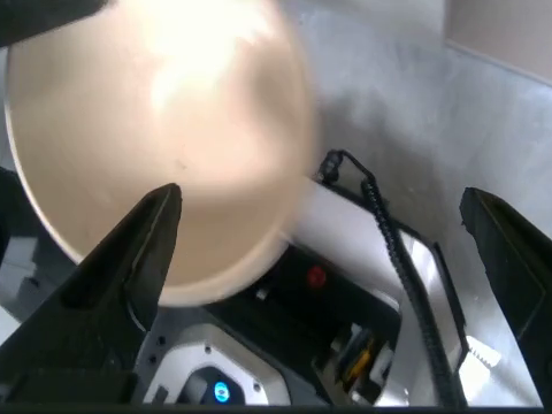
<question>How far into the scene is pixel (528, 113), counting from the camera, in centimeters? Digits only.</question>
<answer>60</answer>
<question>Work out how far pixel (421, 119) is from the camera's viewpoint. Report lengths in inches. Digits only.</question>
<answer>27</answer>
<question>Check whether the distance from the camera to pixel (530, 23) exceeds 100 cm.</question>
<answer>No</answer>
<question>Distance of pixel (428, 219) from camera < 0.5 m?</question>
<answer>No</answer>
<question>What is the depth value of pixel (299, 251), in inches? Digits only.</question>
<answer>22</answer>
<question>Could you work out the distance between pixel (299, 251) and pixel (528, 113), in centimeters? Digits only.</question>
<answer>45</answer>
